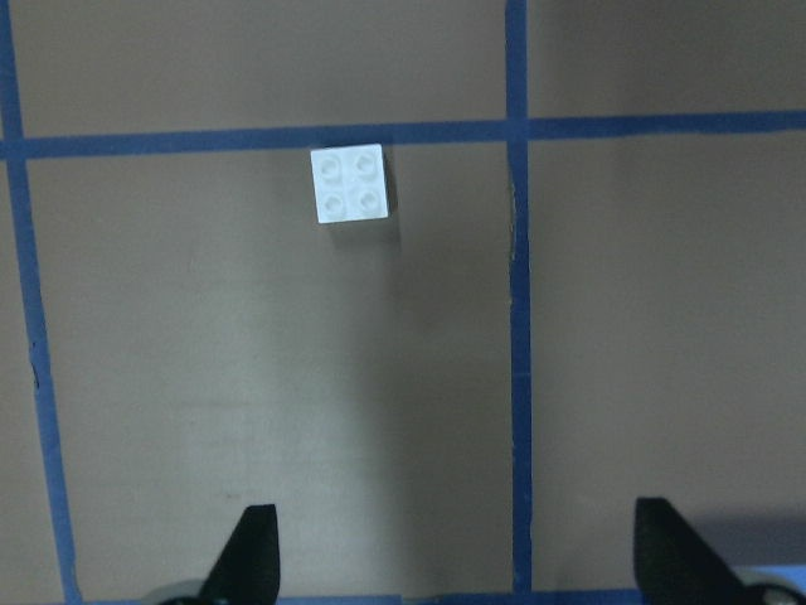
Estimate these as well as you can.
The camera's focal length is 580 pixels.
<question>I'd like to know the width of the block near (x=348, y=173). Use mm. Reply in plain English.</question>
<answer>The block near (x=348, y=173) is roughly 32 mm across.</answer>
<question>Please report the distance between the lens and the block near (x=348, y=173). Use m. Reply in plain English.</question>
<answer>The range from the camera to the block near (x=348, y=173) is 0.260 m.</answer>
